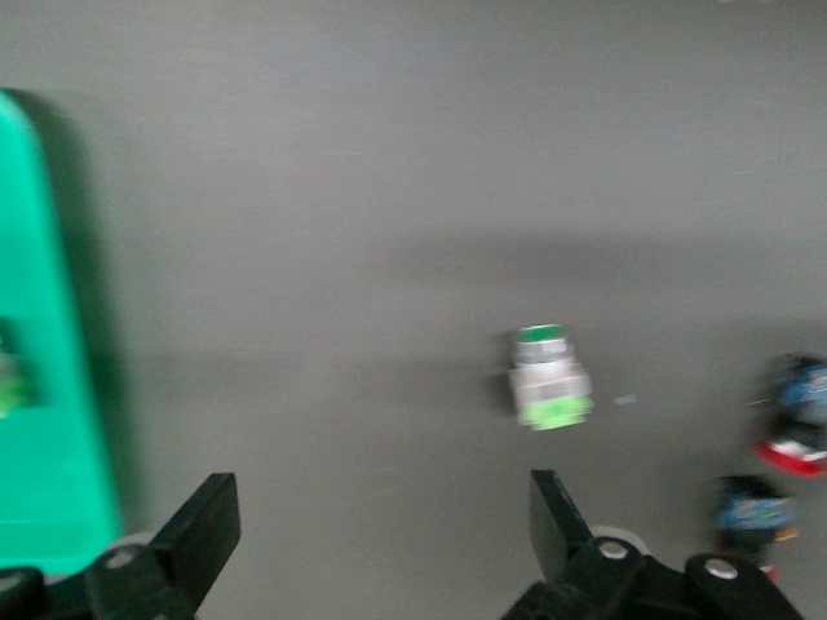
Suppose a half-photo thumbnail must include the part of the green tray at pixel (39, 386). Which half, right or left, should it show?

left

To place a caption next to the green button at pixel (549, 379) inside the gap between the green button at pixel (549, 379) and the gripper, should it sit to the left or right of the green button at pixel (549, 379)?

left

Which side of the frame should the arm head for if it wants to avoid the green tray at pixel (39, 386): left or right?

right

